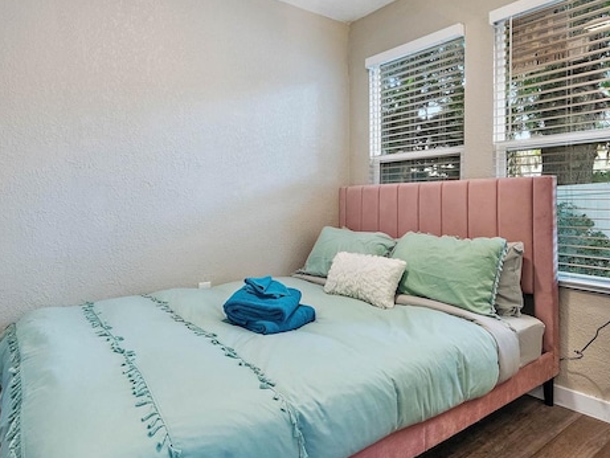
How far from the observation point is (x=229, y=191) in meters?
2.90

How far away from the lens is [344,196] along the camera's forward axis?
132 inches

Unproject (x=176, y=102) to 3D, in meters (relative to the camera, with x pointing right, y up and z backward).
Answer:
(-0.81, 0.80, -2.68)

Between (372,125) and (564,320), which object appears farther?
(372,125)

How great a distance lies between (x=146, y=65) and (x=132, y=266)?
122 cm

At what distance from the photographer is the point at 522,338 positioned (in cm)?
203

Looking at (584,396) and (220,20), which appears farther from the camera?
(220,20)

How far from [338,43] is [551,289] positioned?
246 cm

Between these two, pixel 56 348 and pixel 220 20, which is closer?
pixel 56 348

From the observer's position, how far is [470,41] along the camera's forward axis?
104 inches

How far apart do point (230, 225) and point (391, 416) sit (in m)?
1.83

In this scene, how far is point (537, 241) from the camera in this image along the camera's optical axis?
2200mm

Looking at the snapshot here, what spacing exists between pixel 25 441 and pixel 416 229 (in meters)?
2.28

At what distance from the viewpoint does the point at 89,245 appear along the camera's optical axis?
7.93 feet

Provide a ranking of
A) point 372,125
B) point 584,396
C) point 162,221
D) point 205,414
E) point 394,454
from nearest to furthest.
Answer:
1. point 205,414
2. point 394,454
3. point 584,396
4. point 162,221
5. point 372,125

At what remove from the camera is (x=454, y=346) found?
1.69 metres

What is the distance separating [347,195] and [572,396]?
1943 millimetres

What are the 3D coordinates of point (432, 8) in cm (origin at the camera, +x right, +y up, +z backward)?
(87, 151, -287)

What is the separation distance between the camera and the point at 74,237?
2.37m

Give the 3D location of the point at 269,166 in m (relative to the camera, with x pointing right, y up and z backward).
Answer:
(-0.26, 0.46, -3.08)

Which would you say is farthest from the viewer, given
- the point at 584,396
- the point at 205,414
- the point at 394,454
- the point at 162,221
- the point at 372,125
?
the point at 372,125

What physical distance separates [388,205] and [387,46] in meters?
1.25

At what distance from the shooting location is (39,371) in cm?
135
